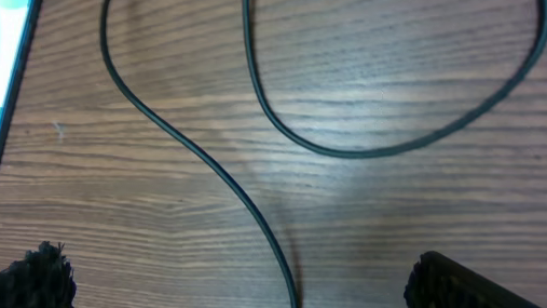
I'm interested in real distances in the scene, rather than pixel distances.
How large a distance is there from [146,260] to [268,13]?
0.611ft

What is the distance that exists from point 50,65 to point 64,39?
0.024m

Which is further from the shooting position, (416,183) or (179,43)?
(179,43)

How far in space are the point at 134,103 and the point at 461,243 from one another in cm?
19.7

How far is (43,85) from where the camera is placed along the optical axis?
0.263 m

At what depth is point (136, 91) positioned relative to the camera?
244 mm

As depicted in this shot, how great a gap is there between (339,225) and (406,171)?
49mm

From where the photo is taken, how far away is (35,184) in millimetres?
263

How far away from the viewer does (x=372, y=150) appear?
0.207 m

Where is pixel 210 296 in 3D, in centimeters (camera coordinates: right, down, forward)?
(-4.1, 9.3, 22.9)

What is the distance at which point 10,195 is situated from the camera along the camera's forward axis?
269 millimetres

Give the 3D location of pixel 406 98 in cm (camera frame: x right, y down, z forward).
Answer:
(7.5, -3.2, 20.4)

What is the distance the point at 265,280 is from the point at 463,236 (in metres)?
0.115

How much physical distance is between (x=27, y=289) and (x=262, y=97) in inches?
6.54

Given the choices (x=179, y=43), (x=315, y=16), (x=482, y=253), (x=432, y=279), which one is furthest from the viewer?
(x=179, y=43)

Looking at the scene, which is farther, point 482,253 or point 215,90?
point 215,90

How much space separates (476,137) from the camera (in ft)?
0.644

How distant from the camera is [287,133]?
0.704 feet

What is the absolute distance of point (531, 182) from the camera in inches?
7.50

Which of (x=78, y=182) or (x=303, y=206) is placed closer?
(x=303, y=206)

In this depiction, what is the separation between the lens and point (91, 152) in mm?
252

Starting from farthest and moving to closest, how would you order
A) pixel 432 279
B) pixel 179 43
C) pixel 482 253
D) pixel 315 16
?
pixel 179 43 → pixel 315 16 → pixel 482 253 → pixel 432 279

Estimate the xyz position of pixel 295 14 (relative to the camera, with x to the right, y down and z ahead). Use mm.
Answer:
(13, -88, 219)
